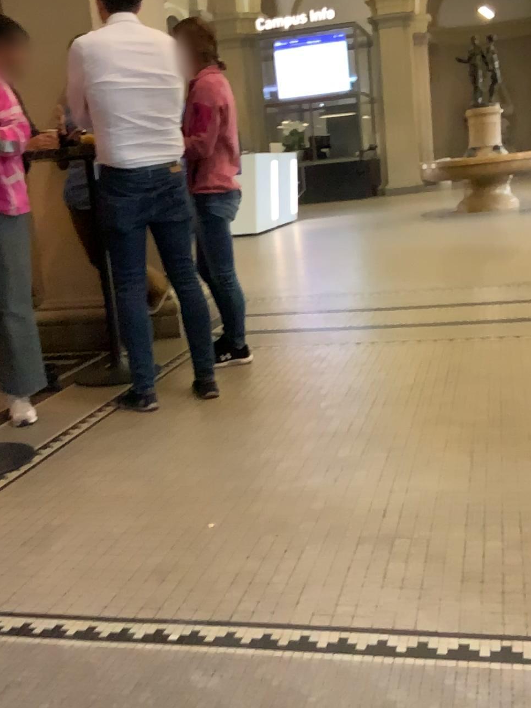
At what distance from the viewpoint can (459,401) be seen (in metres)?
3.39

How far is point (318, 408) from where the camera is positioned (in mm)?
3486

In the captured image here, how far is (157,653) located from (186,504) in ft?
2.73

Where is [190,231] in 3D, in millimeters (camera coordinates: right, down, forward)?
(-329, -536, 3873)

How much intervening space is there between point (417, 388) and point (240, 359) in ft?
3.76

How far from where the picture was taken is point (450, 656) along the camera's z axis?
1701mm

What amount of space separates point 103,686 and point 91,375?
2777mm

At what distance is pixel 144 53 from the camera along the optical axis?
3.47m

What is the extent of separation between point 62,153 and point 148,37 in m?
0.83

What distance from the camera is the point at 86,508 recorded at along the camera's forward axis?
8.79ft

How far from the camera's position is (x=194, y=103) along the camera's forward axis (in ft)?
13.2

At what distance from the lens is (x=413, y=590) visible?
197 cm

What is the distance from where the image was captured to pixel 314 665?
1720 mm

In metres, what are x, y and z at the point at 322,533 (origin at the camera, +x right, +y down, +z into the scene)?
(0.15, 0.47, 2.33)

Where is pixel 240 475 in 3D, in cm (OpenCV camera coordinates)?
(-8, 39, 284)

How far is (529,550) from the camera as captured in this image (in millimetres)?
2115
